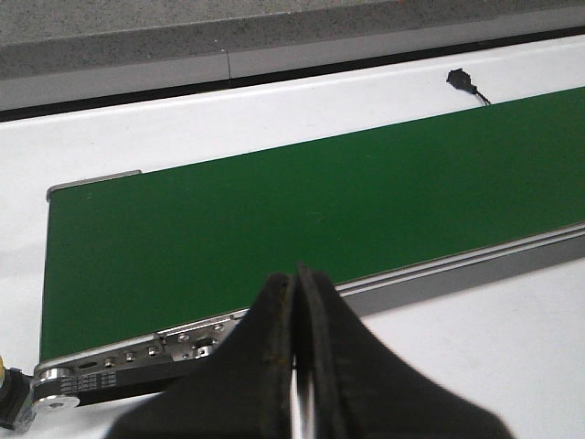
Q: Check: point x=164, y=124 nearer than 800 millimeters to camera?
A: yes
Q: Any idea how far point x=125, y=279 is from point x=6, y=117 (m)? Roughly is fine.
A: 0.33 meters or so.
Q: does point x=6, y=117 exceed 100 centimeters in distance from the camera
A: no
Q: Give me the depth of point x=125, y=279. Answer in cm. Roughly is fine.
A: The depth is 33 centimeters.
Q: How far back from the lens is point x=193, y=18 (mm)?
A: I'd say 494 millimeters.
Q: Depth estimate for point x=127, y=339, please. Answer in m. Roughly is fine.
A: 0.30 meters.
